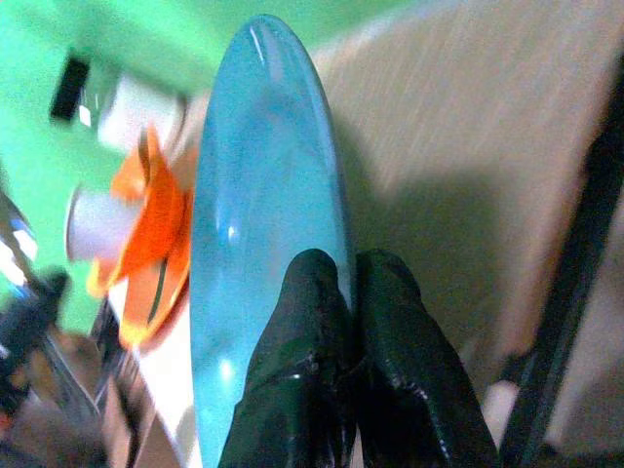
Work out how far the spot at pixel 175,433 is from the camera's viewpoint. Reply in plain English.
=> Measured from the camera, the spot at pixel 175,433 is 29.2 centimeters away.
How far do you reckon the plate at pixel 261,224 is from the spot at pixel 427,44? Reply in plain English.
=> Between the plate at pixel 261,224 and the spot at pixel 427,44, the distance is 12.2 centimeters.
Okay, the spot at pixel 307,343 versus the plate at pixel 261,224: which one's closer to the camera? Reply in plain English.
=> Comparing the spot at pixel 307,343 and the plate at pixel 261,224, the smaller distance from the camera belongs to the spot at pixel 307,343.
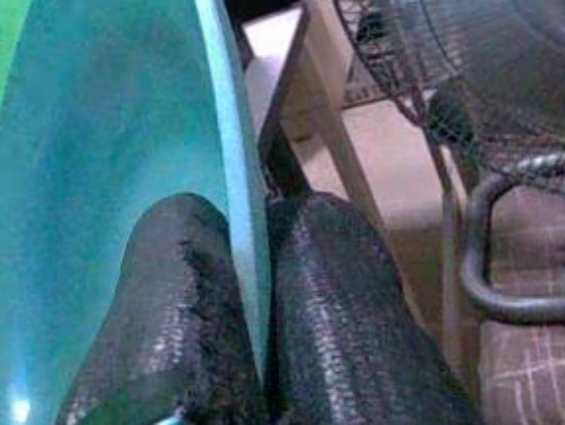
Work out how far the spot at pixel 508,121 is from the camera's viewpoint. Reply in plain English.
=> Measured from the camera, the spot at pixel 508,121 is 66.6 centimeters away.
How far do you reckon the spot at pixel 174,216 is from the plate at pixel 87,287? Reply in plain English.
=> Between the spot at pixel 174,216 and the plate at pixel 87,287, the distance is 15.1 centimeters.
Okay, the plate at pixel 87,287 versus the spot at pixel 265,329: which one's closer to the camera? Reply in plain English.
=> Comparing the plate at pixel 87,287 and the spot at pixel 265,329, the smaller distance from the camera belongs to the spot at pixel 265,329.
